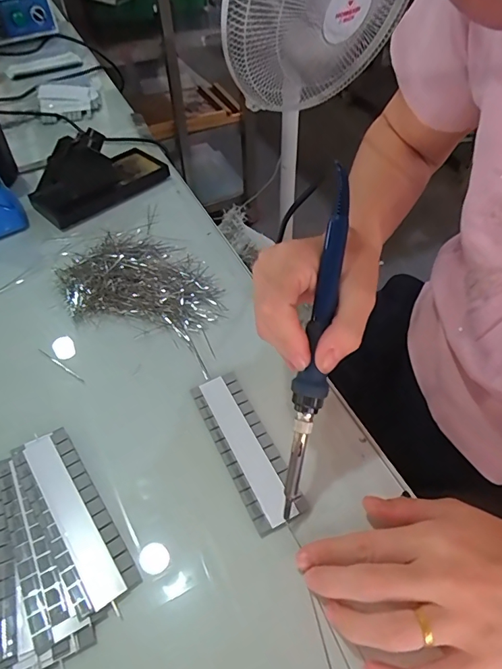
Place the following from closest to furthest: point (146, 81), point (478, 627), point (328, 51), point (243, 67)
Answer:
point (478, 627), point (243, 67), point (328, 51), point (146, 81)

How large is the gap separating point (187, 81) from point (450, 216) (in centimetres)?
160.0

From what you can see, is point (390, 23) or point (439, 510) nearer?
point (439, 510)

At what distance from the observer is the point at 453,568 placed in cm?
23.2

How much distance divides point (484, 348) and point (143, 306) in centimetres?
29.4

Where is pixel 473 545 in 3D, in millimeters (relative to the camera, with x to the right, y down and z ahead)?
(124, 118, 245)

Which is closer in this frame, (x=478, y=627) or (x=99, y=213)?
(x=478, y=627)

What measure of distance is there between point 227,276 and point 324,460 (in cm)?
21.4

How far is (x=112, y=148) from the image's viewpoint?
2.066ft

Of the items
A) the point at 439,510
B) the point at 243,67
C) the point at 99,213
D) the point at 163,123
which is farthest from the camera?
the point at 163,123

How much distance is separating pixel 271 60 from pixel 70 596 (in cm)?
85.5

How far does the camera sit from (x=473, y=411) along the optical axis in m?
0.368

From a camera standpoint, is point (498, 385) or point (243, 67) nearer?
point (498, 385)

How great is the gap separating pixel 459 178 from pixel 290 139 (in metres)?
0.679

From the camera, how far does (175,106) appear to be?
4.671ft

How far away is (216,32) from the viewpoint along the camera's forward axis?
1579 millimetres

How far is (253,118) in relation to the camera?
1428 mm

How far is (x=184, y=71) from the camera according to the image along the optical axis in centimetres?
171.8

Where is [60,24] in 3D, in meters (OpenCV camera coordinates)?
(-0.484, -0.787, 1.117)

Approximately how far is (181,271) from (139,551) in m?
0.267

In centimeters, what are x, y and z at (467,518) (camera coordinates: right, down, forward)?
(12.9, 11.0, 26.2)

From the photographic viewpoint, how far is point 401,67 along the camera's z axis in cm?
35.1

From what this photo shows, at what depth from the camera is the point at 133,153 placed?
0.597 metres
